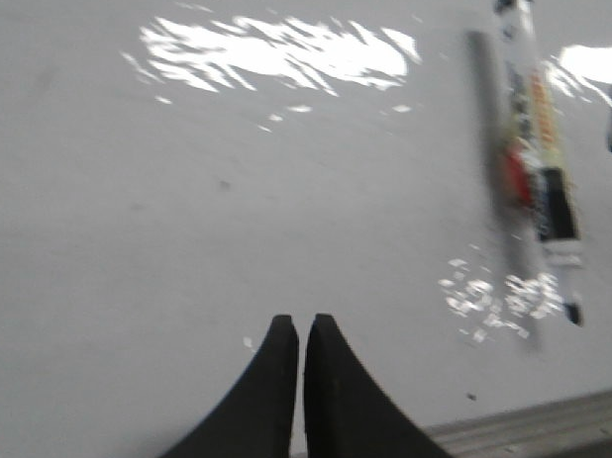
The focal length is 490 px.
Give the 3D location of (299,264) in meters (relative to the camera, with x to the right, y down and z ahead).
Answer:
(-0.002, 0.014, 0.185)

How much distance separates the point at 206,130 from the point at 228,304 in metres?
0.064

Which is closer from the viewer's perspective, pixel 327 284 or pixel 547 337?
pixel 327 284

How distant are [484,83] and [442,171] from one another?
0.051 metres

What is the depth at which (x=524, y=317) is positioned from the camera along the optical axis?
8.51 inches

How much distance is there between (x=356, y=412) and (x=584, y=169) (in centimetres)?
21.6

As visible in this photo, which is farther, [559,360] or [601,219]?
[601,219]

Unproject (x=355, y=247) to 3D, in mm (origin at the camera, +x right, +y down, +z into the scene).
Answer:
(19, 7, 194)

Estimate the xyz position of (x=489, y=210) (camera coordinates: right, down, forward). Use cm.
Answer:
(8.1, -0.8, 21.7)

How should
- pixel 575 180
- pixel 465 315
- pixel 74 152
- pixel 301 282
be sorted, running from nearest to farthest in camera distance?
pixel 74 152
pixel 301 282
pixel 465 315
pixel 575 180

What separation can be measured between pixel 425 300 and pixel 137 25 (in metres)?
0.152

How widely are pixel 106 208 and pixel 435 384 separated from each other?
0.141 meters

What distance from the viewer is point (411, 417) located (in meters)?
0.193

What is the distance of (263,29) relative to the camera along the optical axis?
0.626 feet

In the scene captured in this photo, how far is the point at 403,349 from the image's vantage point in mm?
195

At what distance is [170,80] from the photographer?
177 mm

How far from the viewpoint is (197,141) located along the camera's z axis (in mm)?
178

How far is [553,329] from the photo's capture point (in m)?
0.220

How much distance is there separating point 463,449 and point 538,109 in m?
0.141

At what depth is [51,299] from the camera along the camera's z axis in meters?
0.157

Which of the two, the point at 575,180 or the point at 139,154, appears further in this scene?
the point at 575,180

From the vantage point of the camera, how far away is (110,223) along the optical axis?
0.542 ft

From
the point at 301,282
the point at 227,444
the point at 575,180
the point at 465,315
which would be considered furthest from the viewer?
the point at 575,180
